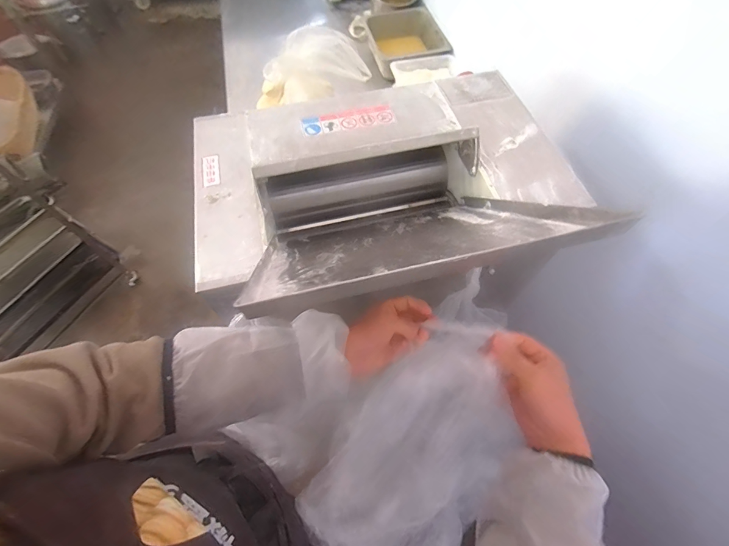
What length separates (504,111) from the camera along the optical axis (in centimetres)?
61.5

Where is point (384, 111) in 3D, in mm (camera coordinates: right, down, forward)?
(36, -285, 618)

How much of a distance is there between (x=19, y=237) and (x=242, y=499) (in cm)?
150.1

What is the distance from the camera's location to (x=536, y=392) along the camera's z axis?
0.399 metres

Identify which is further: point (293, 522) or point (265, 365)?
point (293, 522)

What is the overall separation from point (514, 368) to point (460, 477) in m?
0.177

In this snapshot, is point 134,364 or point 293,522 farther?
point 293,522

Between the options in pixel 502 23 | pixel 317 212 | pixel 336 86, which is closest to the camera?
pixel 317 212

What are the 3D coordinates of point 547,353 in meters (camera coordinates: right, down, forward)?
(0.226, 0.099, 0.432)

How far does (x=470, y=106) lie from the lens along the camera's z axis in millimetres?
620

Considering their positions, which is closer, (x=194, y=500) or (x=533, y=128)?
(x=194, y=500)

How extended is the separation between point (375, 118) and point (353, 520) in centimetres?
63.0

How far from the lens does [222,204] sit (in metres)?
0.521

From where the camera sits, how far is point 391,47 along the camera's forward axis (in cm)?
147.4

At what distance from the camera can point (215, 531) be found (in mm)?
352

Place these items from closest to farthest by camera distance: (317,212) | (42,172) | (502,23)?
1. (317,212)
2. (42,172)
3. (502,23)

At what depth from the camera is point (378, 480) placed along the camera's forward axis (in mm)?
515

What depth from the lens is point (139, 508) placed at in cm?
29.9

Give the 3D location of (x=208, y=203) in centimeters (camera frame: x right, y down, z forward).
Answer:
(-23.2, -10.4, 52.0)

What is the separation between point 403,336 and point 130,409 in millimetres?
308

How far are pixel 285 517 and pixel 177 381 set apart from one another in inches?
10.80

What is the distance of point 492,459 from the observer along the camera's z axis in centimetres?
45.5

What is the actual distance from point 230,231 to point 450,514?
522 mm
